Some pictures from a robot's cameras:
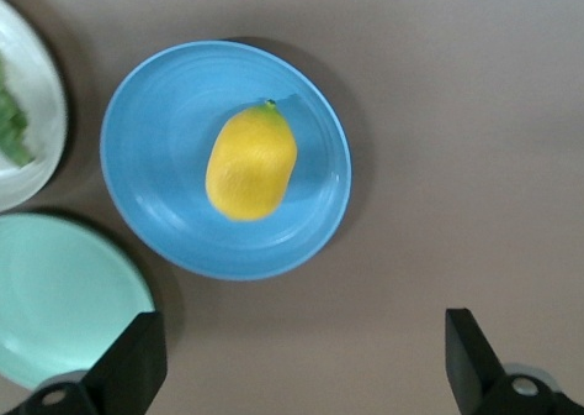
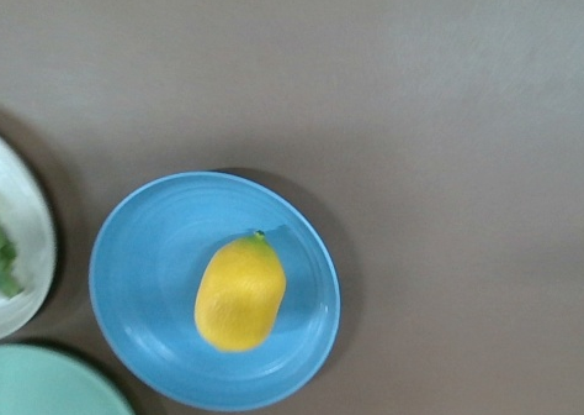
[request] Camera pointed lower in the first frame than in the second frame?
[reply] Yes
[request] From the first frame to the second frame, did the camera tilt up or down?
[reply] Up
